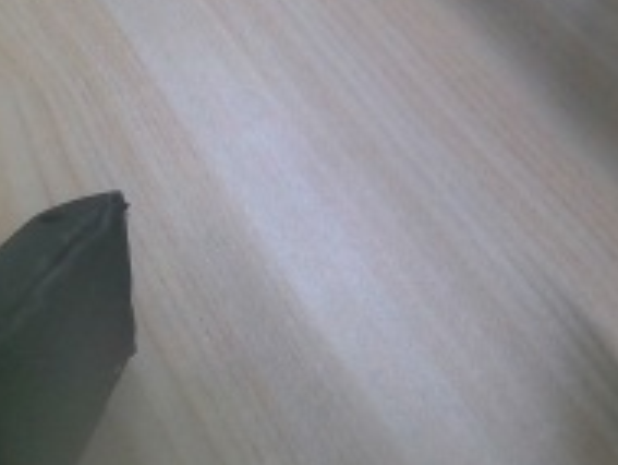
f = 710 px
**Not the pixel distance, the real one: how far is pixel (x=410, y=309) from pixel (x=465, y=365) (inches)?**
0.5 in

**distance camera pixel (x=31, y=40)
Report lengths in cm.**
14.6 cm

